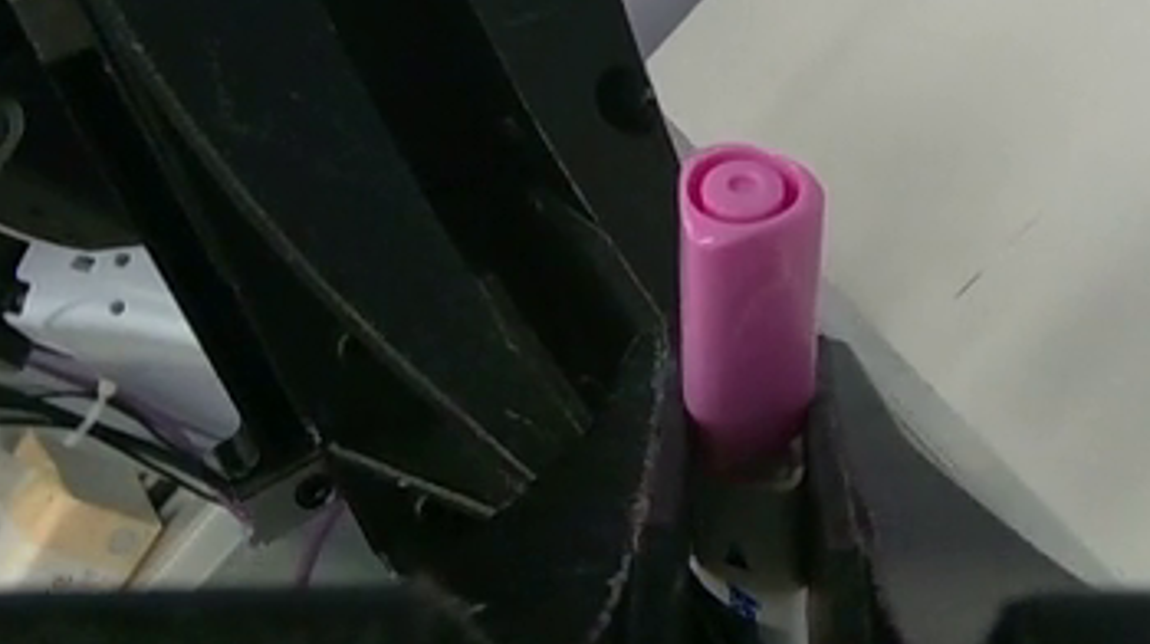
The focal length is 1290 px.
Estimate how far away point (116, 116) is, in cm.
15.8
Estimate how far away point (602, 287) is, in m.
0.159
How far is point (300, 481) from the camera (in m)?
0.188
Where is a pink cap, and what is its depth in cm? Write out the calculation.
Location: (750, 202)
Edges: (681, 310), (816, 310)
Size in the image = 816 - 681 = 135 px
Actual size ~ 1.2 cm
Depth = focal length * actual size / size in the image = 1290 * 1.2 / 135 = 11.5 cm
